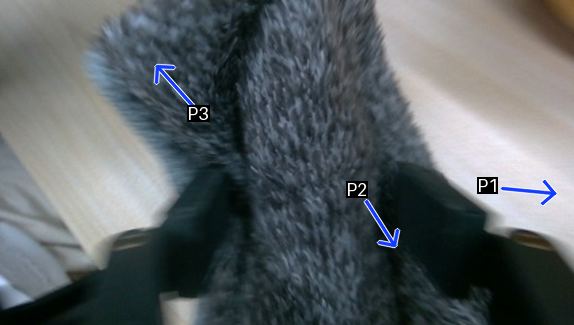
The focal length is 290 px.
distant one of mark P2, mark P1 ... mark P1
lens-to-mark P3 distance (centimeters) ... 8.4
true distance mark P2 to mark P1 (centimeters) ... 9.3
